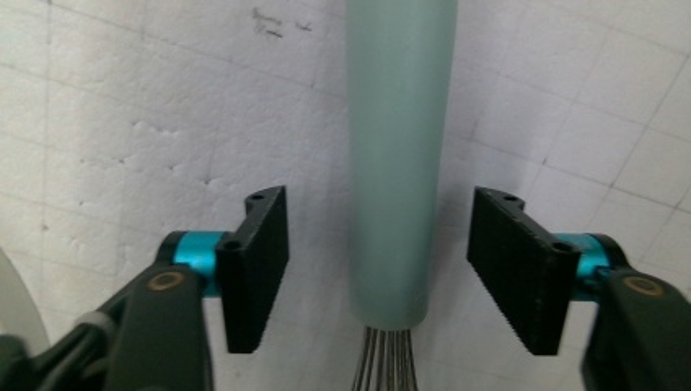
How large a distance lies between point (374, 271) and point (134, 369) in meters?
0.055

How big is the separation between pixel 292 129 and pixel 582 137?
0.280 ft

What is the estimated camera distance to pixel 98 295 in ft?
0.395

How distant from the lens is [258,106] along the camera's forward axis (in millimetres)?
100

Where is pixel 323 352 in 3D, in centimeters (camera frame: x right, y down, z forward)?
(-0.8, 5.7, 12.9)

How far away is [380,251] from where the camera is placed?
0.087 metres

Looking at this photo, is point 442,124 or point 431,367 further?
point 431,367

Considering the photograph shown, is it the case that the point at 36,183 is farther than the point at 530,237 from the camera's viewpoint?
Yes

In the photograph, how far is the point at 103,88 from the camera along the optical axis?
0.098 meters

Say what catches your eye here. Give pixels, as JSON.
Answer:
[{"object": "wires", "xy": [387, 360]}]

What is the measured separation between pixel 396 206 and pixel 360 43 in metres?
0.037

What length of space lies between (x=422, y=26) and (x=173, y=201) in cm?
8.6

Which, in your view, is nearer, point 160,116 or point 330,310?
point 160,116

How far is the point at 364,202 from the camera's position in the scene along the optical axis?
0.086 meters

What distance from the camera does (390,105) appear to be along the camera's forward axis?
0.078 m

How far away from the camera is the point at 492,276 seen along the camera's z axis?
0.274 ft

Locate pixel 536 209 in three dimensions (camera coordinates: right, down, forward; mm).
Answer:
(60, 4, 111)

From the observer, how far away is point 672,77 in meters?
0.099
